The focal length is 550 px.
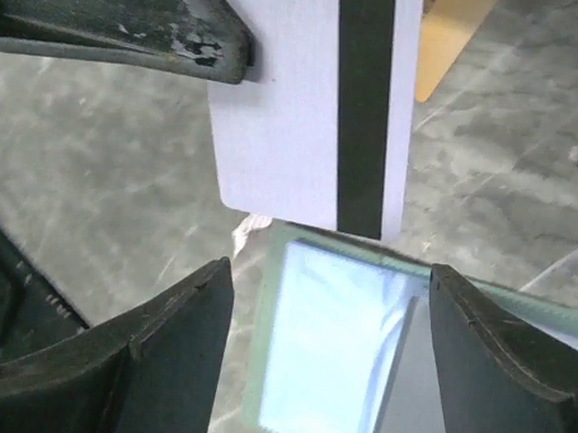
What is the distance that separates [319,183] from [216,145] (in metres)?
0.031

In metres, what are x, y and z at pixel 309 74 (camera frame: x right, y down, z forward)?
(0.005, -0.034, 0.129)

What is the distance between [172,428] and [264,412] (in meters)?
0.182

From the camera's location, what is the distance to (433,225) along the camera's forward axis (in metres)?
0.221

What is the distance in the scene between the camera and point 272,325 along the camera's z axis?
0.269m

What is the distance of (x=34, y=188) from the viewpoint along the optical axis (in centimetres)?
38.5

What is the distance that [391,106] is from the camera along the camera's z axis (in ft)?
0.411

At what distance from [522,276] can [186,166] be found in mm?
182

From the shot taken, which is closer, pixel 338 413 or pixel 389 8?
pixel 389 8

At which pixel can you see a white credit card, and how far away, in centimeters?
(291, 56), 12.9 centimeters

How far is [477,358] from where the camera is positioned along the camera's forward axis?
8.9 centimetres

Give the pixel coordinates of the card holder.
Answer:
(347, 347)

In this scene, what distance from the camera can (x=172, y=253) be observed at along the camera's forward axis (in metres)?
0.311

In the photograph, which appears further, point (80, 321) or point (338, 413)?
point (80, 321)

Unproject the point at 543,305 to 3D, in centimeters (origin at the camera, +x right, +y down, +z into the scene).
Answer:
(9.5, 3.3, 19.7)

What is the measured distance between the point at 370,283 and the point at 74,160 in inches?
8.65

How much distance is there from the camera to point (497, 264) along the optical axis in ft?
0.678

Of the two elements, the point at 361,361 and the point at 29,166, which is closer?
the point at 361,361

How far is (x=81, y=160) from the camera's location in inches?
13.96
